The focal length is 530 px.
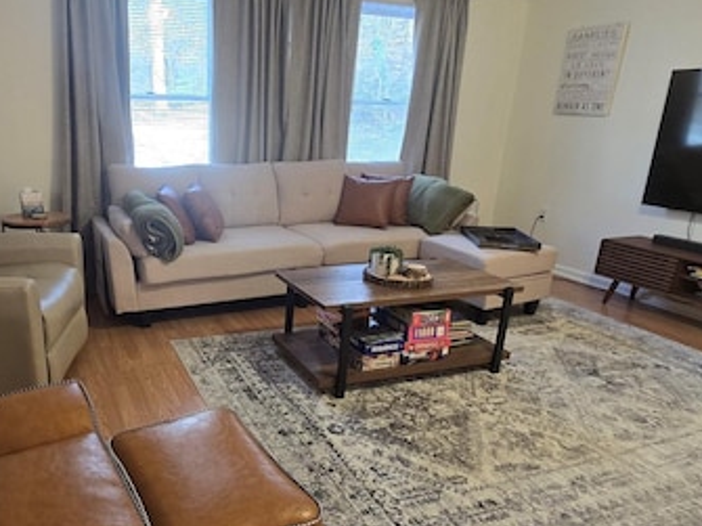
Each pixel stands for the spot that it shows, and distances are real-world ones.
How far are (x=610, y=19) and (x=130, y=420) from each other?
4184 mm

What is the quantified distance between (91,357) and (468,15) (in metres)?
3.86

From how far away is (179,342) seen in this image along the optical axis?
8.74ft

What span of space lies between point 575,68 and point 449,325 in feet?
9.22

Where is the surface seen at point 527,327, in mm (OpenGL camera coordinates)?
(964, -392, -3349)

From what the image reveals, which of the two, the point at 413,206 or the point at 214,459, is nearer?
the point at 214,459

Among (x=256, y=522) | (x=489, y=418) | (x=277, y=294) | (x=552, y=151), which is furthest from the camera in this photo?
(x=552, y=151)

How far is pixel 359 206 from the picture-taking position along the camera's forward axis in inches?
146

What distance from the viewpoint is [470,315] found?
334 centimetres

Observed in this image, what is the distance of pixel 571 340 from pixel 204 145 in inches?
104

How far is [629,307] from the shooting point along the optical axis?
12.9 ft

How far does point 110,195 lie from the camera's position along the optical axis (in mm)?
3235

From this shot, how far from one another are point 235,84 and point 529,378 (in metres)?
2.56

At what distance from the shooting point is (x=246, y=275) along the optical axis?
305 centimetres

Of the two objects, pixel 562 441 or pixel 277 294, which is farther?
pixel 277 294

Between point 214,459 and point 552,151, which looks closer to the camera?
point 214,459

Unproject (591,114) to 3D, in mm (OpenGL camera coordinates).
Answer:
(1677, 1070, -4428)

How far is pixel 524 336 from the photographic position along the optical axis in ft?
10.5

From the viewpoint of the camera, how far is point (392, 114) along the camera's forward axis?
180 inches

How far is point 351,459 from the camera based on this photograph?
190cm

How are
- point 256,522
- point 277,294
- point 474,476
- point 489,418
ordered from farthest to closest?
point 277,294, point 489,418, point 474,476, point 256,522

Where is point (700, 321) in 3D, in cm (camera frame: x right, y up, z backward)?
(205, -38, -374)

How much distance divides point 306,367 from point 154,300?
99cm
